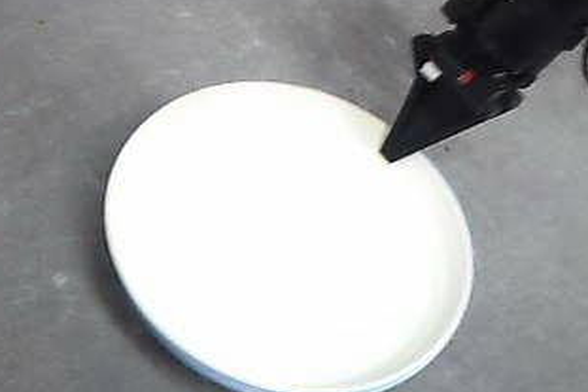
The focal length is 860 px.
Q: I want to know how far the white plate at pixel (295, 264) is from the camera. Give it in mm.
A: 510 mm
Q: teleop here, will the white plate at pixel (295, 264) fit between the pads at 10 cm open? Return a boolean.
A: false
